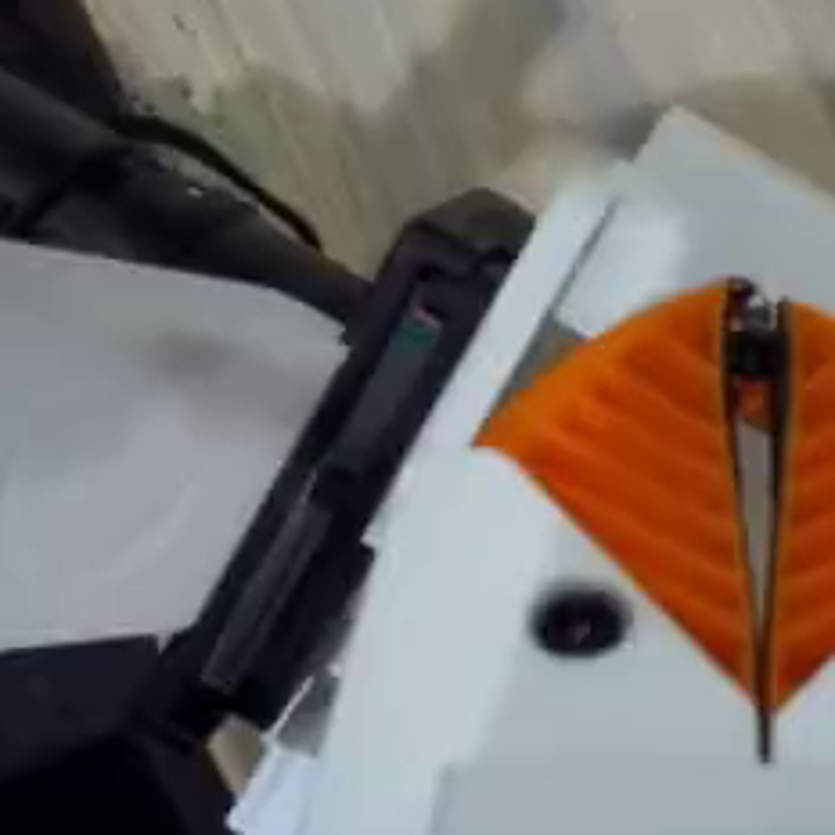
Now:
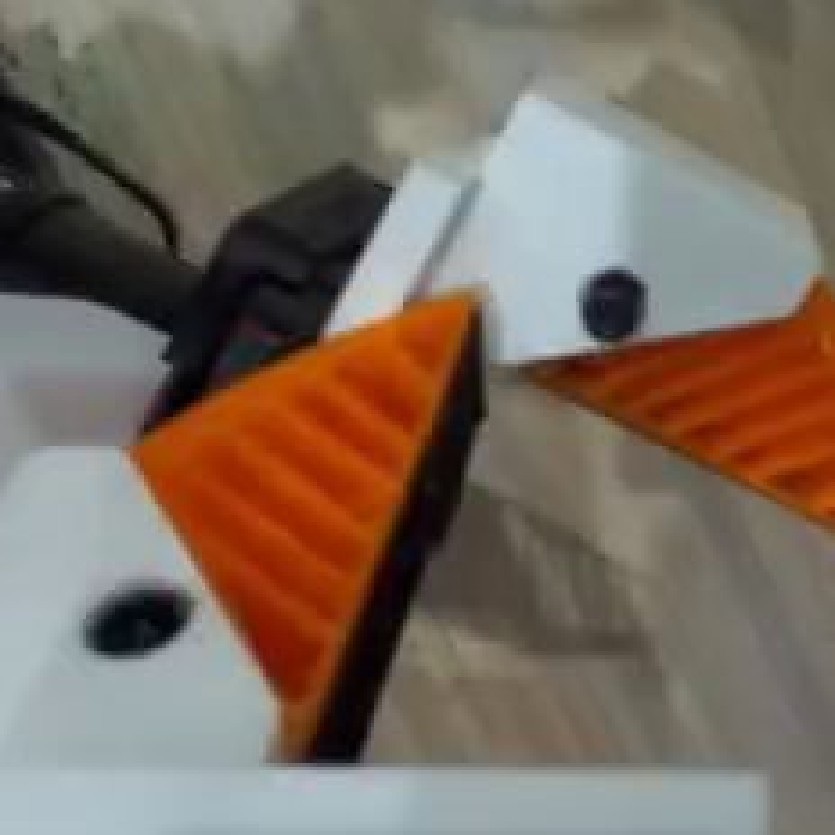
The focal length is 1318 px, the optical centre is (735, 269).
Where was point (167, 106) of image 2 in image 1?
[286, 152]
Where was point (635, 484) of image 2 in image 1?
hidden
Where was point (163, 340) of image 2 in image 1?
[338, 326]
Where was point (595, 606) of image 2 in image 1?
hidden
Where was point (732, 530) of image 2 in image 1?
hidden
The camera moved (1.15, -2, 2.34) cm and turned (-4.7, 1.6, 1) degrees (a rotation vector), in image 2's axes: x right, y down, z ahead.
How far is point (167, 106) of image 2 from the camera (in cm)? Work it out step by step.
In image 1: (286, 152)
Lens distortion: small
Without the rotation = (286, 152) rotated by (4.7, -1.6, -1) degrees = (237, 49)
Disparity in x = 237 - 167 = 70 px
Pixels from centre = 237 - 735 = -498 px
Depth = (focal length * move right - pixels from centre * move ahead) / disparity = (1318 * 1.15 - (-498) * 2.34) / 70 = (1515.7 - (-1165.32)) / 70 = 2681.02 / 70 = 38.3 cm
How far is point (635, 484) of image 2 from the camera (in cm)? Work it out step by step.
In image 1: hidden, so can't triangulate
Estimated depth ~ 40.0 cm
